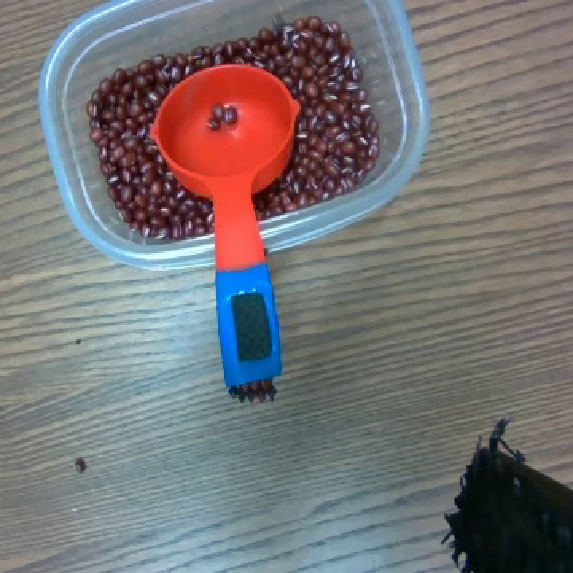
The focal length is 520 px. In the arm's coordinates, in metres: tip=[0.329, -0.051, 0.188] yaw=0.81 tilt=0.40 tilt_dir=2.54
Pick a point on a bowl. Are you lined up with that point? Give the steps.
Bowl: pixel (128, 31)
Going straight down, the gripper lands at: (236, 367)
Error right in the picture ~ -0.050 m
Error up in the picture ~ 0.141 m
Picture right, in the arm's axes = (cos(yaw), sin(yaw)) = (cos(0.81), sin(0.81)) = (0.689, 0.724)
Picture up, in the arm's axes = (-sin(yaw), cos(yaw)) = (-0.724, 0.689)
Move = error right * picture right + error up * picture up = -0.050 * (0.689, 0.724) + 0.141 * (-0.724, 0.689) = (-0.137, 0.061) m
Target = tip + move = (0.329, -0.051) + (-0.137, 0.061) = (0.192, 0.010) m
Distance to move = sqrt((-0.137)**2 + 0.061**2) = 0.150 m
Lined up (within 0.02 m)? 0.150 >= 0.02, so no
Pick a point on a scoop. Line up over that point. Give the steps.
Scoop: pixel (226, 161)
Going straight down, the gripper lands at: (236, 367)
Error right in the picture ~ -0.008 m
Error up in the picture ~ 0.090 m
Picture right, in the arm's axes = (cos(yaw), sin(yaw)) = (cos(0.81), sin(0.81)) = (0.689, 0.724)
Picture up, in the arm's axes = (-sin(yaw), cos(yaw)) = (-0.724, 0.689)
Move = error right * picture right + error up * picture up = -0.008 * (0.689, 0.724) + 0.090 * (-0.724, 0.689) = (-0.071, 0.056) m
Target = tip + move = (0.329, -0.051) + (-0.071, 0.056) = (0.258, 0.005) m
Distance to move = sqrt((-0.071)**2 + 0.056**2) = 0.090 m
Lined up before the move (within 0.02 m)? 0.090 >= 0.02, so no
